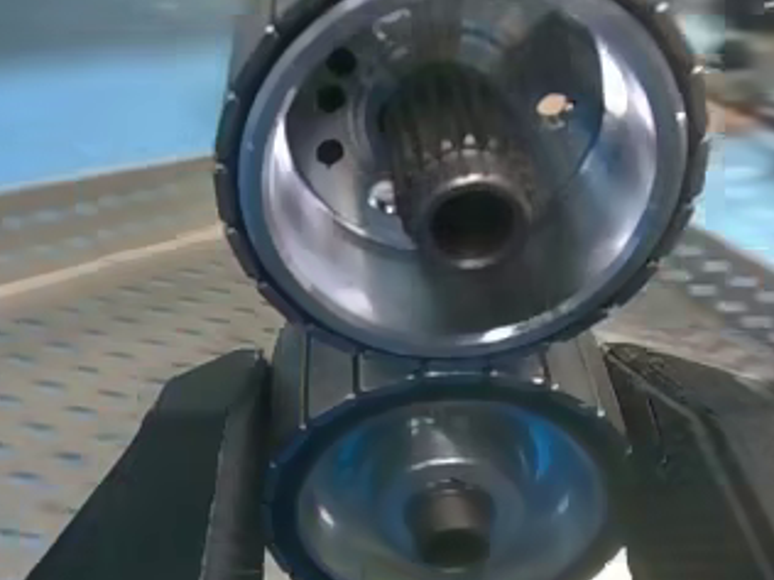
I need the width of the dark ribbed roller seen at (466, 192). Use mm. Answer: 11 mm
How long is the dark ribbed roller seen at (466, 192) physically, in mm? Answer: 18 mm
